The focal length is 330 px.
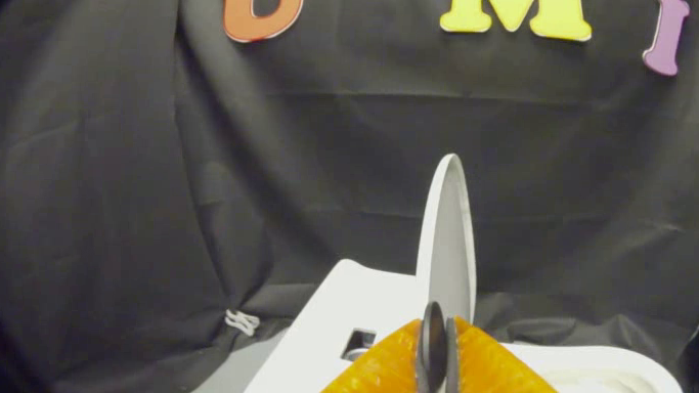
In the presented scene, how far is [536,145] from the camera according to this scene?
770 millimetres

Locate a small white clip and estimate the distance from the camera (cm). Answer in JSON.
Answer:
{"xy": [242, 321], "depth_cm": 127.9}

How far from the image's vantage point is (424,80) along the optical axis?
0.794m

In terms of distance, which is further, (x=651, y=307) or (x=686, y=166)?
(x=651, y=307)

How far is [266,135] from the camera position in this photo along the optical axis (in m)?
1.021

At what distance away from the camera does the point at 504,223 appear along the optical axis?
0.914 metres

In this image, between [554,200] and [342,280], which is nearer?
[342,280]

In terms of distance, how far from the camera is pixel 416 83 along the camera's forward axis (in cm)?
80.4

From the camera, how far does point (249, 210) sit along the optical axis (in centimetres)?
117.6

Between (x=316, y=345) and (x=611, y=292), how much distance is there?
1.081 m

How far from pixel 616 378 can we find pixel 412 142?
32.45 inches

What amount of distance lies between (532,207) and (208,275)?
1233 millimetres

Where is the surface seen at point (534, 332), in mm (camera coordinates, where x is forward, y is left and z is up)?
(994, -654, -600)

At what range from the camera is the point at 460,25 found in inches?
26.83

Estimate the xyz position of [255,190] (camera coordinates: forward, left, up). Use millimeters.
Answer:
(1142, 339, 21)

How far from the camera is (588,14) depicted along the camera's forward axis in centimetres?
53.7

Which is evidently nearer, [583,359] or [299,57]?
[583,359]

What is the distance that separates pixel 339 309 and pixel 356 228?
0.654 metres

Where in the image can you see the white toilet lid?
(447, 229)
